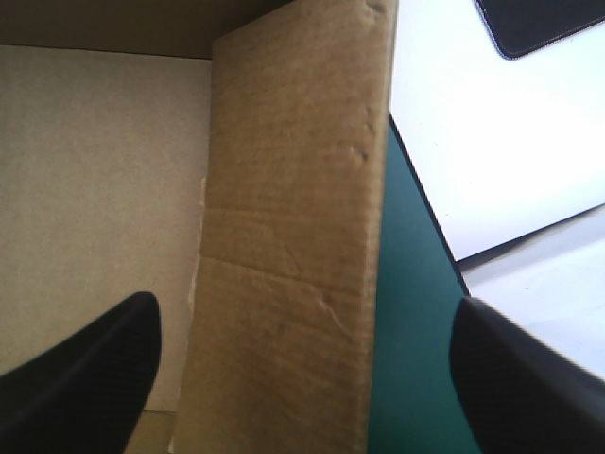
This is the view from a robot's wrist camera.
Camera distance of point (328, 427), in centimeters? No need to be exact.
14 cm
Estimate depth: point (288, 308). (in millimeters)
159 mm
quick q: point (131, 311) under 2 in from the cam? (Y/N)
N
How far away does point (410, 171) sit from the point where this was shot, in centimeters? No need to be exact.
24 cm
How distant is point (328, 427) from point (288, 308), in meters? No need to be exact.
0.04 m
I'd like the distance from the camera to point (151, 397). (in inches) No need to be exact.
9 in
